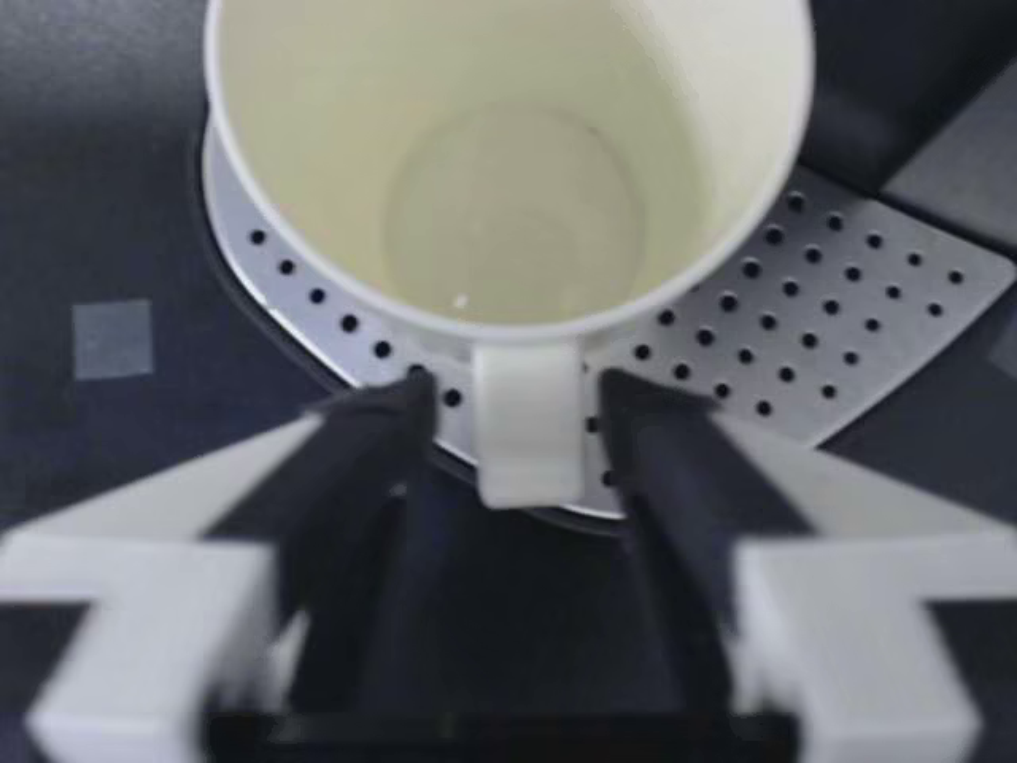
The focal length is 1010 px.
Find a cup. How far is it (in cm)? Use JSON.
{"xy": [517, 174], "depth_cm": 20.2}
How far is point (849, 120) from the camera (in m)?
0.206
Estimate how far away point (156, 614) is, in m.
0.061
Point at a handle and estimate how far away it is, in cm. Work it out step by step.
Pixel: (528, 385)
Edges: (475, 426), (580, 424)
Size in the image = √((580 − 475)² + (426 − 424)²) = 105 px
Actual size ≈ 1.4 cm
Distance from the camera = focal length × actual size / size in the image = 1010 × 1.4 / 105 = 13.5 cm
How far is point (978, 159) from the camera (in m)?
0.188
